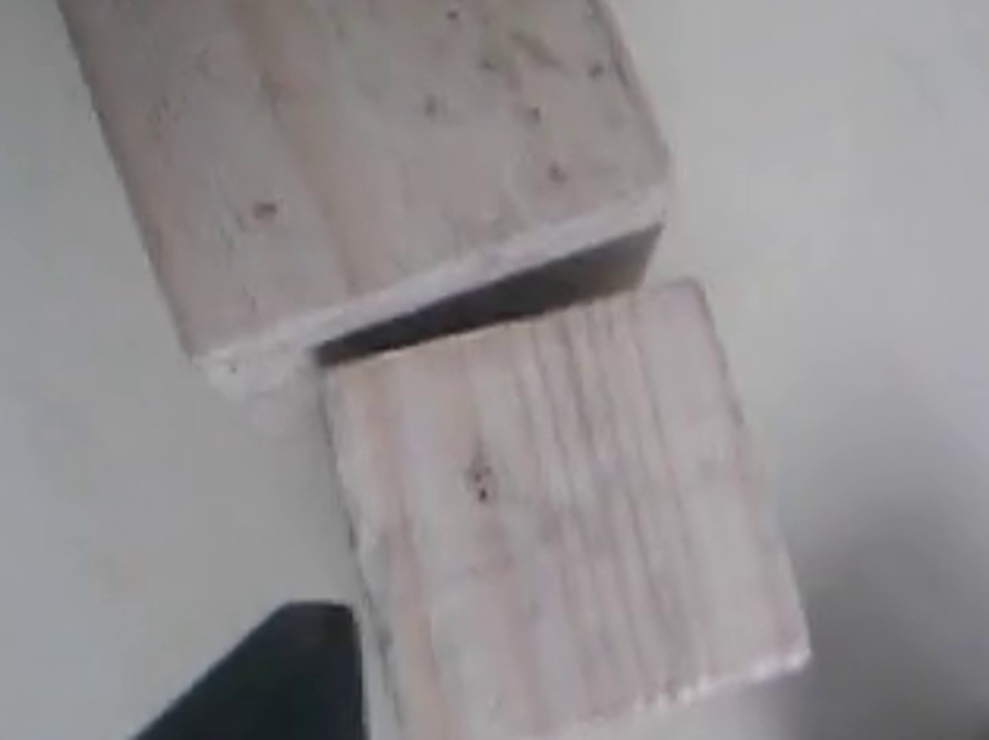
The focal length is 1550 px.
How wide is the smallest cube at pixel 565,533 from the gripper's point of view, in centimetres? 4.7
